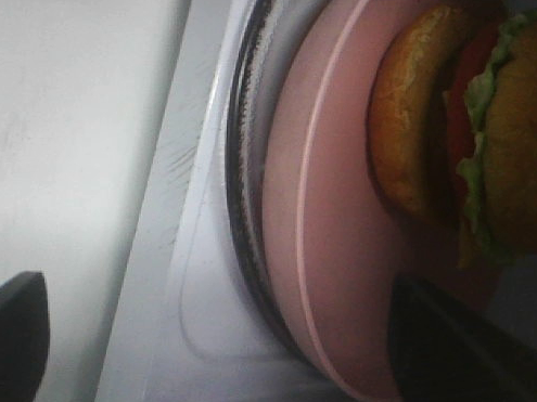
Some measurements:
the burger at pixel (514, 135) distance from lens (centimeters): 22
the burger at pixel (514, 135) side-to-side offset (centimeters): right by 12
